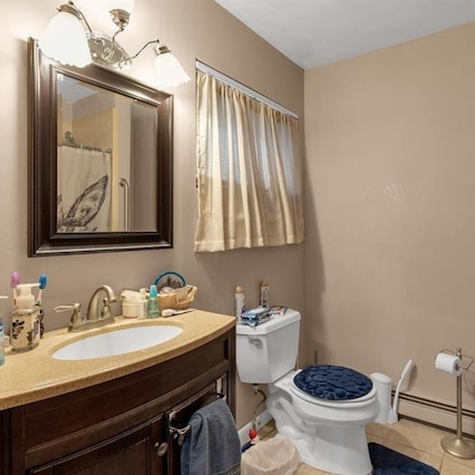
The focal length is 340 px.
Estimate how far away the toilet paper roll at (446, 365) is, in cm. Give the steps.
Opposite edges: (434, 361), (461, 369)
Physical size ≈ 16.3 cm
Size in pixels = √((461 − 434)² + (369 − 361)²) = 28 px
Distance from the camera = focal length × physical size ÷ size in pixels = 340 × 16.3 ÷ 28 = 197.9 cm
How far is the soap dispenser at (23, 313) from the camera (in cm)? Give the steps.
Opposite edges: (25, 283), (24, 351)
Physical size ≈ 19.5 cm
Size in pixels = √((25 − 24)² + (351 − 283)²) = 68 px
Distance from the camera = focal length × physical size ÷ size in pixels = 340 × 19.5 ÷ 68 = 97.5 cm
